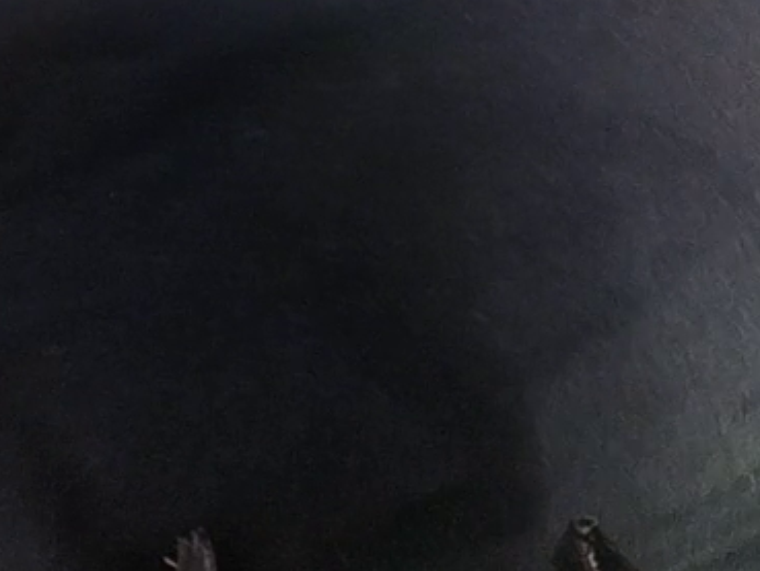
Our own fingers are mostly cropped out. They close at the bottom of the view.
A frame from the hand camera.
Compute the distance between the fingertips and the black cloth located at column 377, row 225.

4.9 centimeters.

